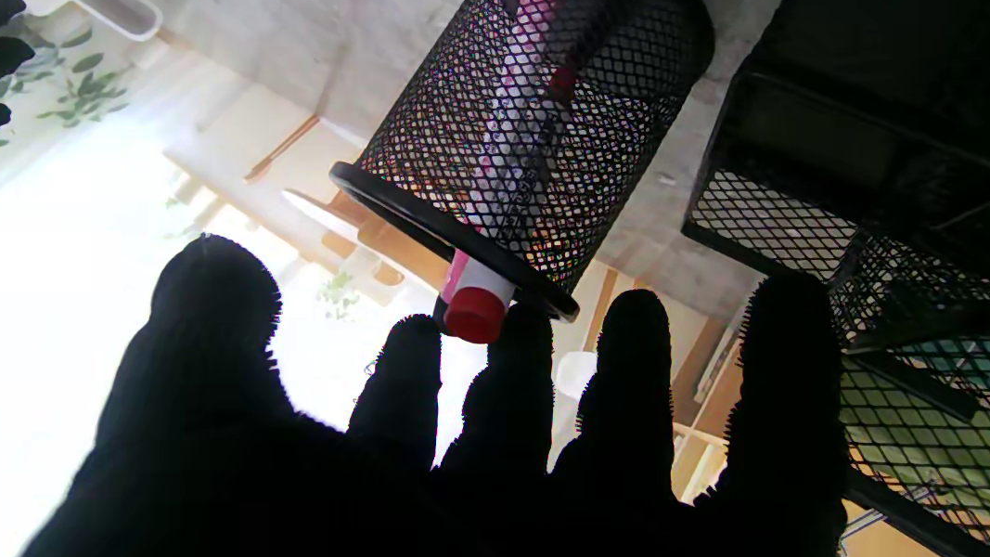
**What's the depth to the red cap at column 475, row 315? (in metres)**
0.123 m

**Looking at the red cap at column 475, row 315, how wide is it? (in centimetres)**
1.3 cm

